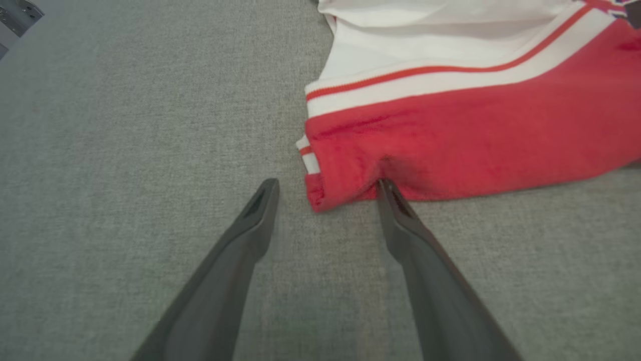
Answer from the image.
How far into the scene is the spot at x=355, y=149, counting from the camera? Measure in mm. About 98 mm.
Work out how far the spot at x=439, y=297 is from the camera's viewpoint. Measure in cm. About 6.0 cm from the camera.
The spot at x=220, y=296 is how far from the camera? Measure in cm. The spot at x=220, y=296 sits about 6.1 cm away.
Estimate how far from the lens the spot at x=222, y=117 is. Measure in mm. About 130 mm from the camera.
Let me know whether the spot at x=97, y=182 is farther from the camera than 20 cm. no
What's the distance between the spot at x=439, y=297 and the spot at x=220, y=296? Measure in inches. Roughly 2.2 in.
